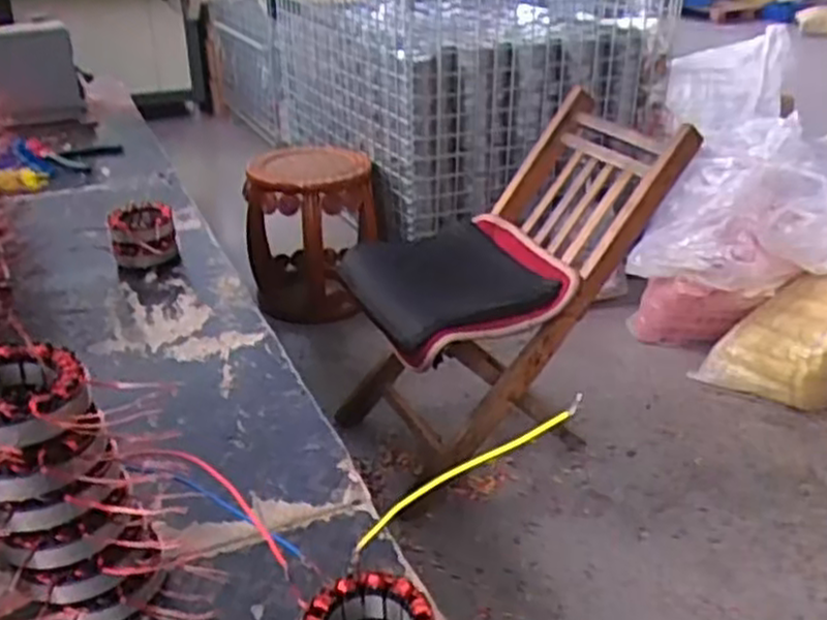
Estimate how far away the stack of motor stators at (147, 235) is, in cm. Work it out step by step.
Edge pixels: (109, 235), (176, 235)
Actual size: about 9.2 cm
Size in the image = 176 - 109 = 67 px
Focal length: about 790 px
Distance = focal length * actual size / size in the image = 790 * 9.2 / 67 = 108.5 cm
